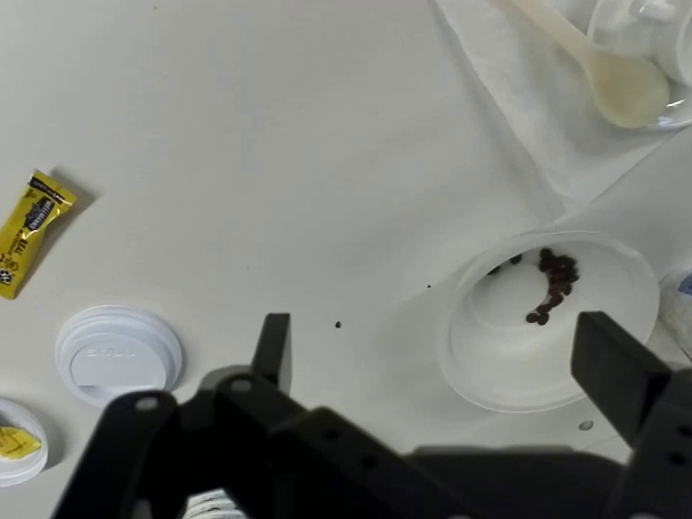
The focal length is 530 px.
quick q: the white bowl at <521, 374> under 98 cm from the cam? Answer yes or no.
Yes.
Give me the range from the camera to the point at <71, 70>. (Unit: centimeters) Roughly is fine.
30 cm.
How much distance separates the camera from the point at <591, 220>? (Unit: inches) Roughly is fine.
15 in.
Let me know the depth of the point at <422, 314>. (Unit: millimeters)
418 mm.
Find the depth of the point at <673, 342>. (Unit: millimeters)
461 mm.
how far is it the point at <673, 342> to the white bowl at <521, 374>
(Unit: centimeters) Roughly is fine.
15 cm.
